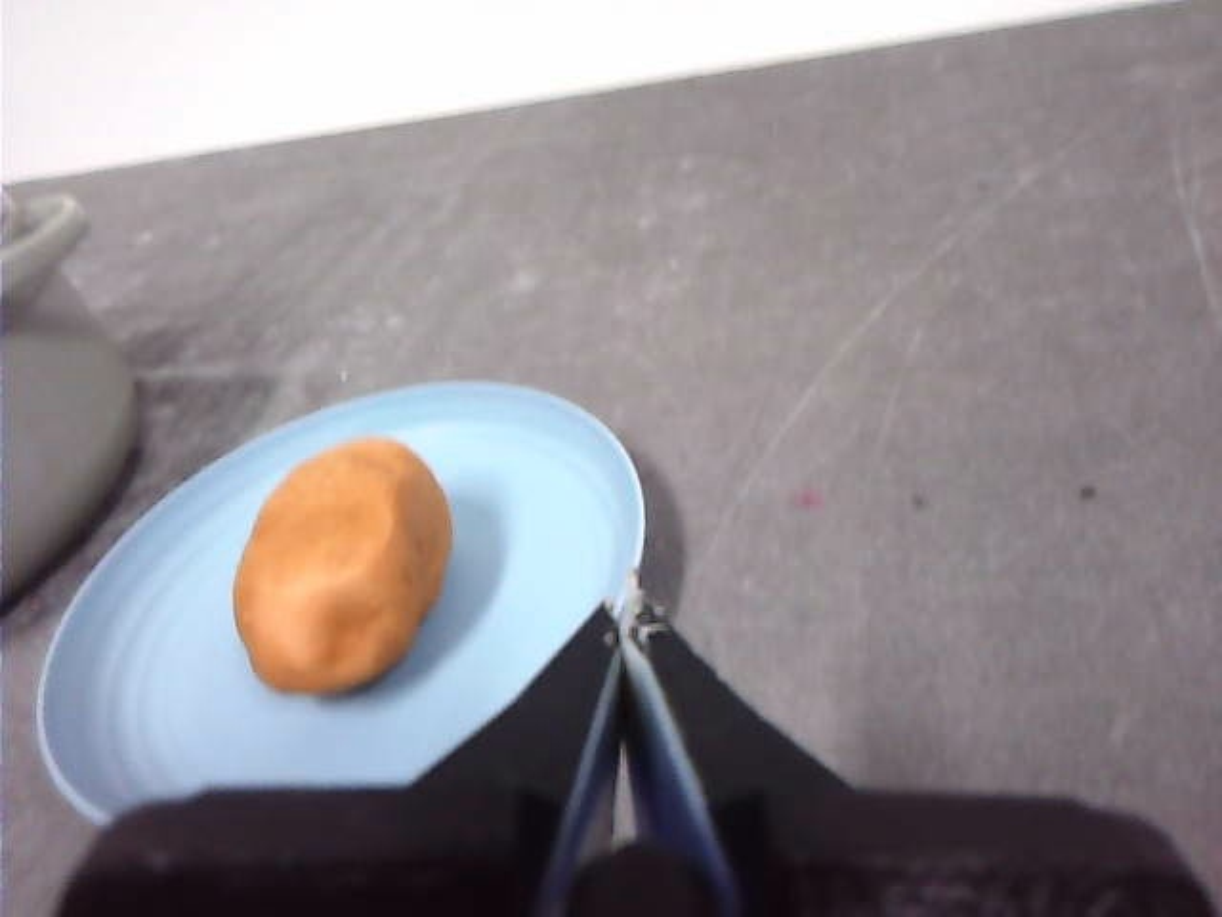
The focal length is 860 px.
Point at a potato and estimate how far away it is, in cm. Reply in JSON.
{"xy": [346, 562], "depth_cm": 24.5}
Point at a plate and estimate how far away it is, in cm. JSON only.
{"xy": [556, 497], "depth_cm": 32.5}
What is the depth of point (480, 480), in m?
0.34
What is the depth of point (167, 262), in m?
0.61
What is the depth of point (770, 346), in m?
0.39
